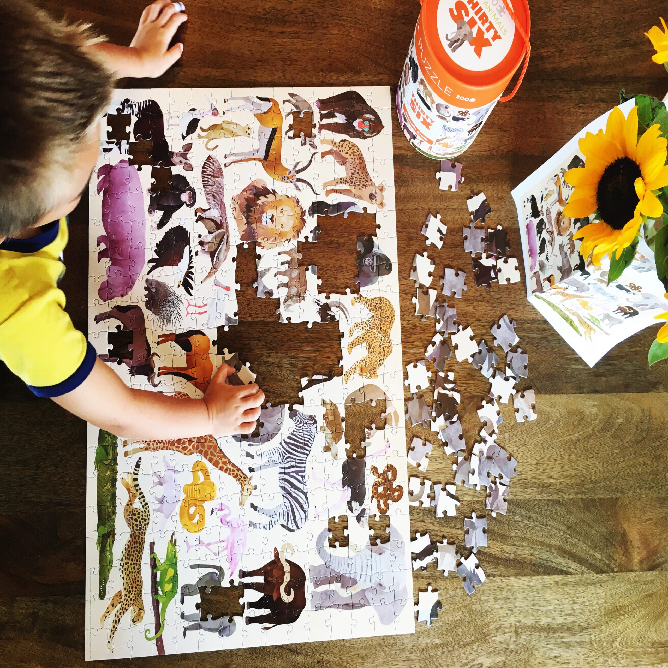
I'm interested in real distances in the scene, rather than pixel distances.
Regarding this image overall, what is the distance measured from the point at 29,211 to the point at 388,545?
2.37ft

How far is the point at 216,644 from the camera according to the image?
2.72 ft

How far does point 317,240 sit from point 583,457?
61 centimetres

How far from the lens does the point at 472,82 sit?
28.2 inches

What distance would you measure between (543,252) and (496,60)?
0.30 metres

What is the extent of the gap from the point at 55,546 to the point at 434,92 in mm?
943

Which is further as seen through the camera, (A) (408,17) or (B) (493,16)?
(A) (408,17)

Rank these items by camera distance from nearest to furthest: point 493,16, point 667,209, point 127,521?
1. point 667,209
2. point 493,16
3. point 127,521

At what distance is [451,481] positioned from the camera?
88cm

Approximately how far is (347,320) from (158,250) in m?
0.35

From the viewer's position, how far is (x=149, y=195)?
89cm

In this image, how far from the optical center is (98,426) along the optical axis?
824mm

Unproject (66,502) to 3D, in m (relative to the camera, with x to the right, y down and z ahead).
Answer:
(-0.45, 0.28, 0.85)

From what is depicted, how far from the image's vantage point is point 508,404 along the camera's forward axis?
896 mm

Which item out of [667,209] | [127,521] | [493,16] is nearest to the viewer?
[667,209]

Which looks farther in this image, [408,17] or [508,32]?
[408,17]

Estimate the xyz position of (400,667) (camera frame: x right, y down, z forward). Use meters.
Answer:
(0.11, 0.56, 0.85)

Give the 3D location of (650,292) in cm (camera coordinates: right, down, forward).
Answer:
(42, -6, 67)

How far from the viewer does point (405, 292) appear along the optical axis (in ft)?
2.96

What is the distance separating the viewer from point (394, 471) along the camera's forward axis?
0.87 meters

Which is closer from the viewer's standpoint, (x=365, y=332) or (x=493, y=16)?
(x=493, y=16)

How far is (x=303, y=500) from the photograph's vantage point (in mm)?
857

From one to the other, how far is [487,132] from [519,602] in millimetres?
831
